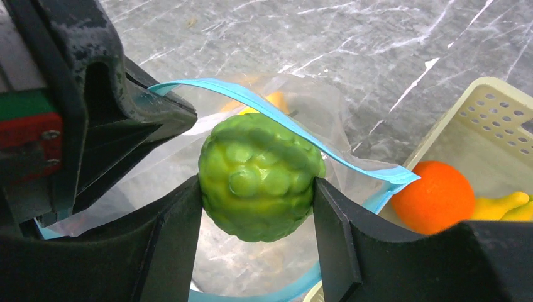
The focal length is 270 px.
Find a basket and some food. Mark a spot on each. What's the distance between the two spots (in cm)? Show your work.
Basket: pixel (478, 139), depth ≈ 32.8 cm
Food: pixel (259, 163), depth ≈ 12.7 cm
Gap across the image ≈ 25.8 cm
Depth gap = 32.8 − 12.7 = 20.1 cm
Total distance = √(gap across the image² + depth gap²) = √(25.8² + 20.1²) = 32.7 cm
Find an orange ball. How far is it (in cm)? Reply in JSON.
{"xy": [434, 204], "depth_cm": 25.9}
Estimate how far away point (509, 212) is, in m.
0.266
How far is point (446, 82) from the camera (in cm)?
35.1
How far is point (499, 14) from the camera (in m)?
0.360
